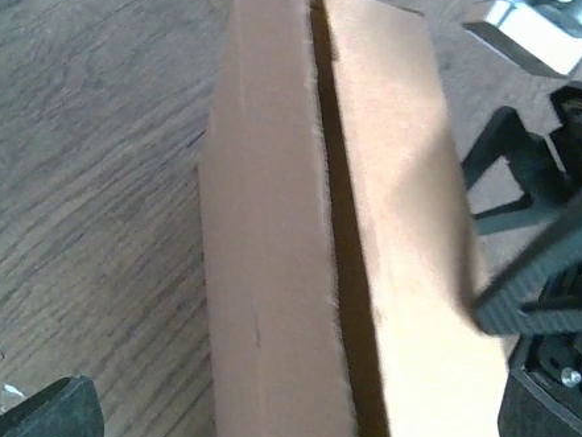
Estimate depth: point (x=392, y=137). A rough figure will do. Reply in plain English.
Answer:
About 201 mm from the camera.
Say which is more distant from the camera: point (x=209, y=202) or point (x=416, y=343). Reply in plain English.
Answer:
Point (x=209, y=202) sits farther back.
When you look at this photo, can you tell me which of the two, point (x=461, y=0) or point (x=169, y=192), is positioned farther away from the camera that took it? Reply in plain English.
Answer:
Looks like point (x=461, y=0).
